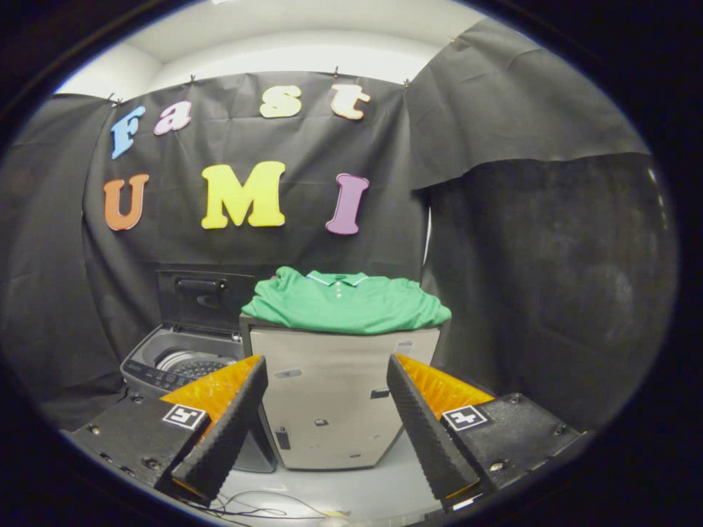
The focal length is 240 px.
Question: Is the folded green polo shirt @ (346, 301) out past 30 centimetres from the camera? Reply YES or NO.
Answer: YES.

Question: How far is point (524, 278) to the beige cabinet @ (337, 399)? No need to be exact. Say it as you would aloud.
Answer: Fifty-seven centimetres.

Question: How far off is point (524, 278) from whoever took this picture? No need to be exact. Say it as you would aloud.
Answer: Fifty centimetres.

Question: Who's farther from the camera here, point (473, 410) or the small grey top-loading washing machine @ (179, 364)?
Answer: The small grey top-loading washing machine @ (179, 364).

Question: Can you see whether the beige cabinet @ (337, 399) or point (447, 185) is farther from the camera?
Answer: Point (447, 185).

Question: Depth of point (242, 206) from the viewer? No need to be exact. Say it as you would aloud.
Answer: Eighty-six centimetres.

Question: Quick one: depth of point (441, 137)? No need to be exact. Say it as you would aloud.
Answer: Seventy centimetres.

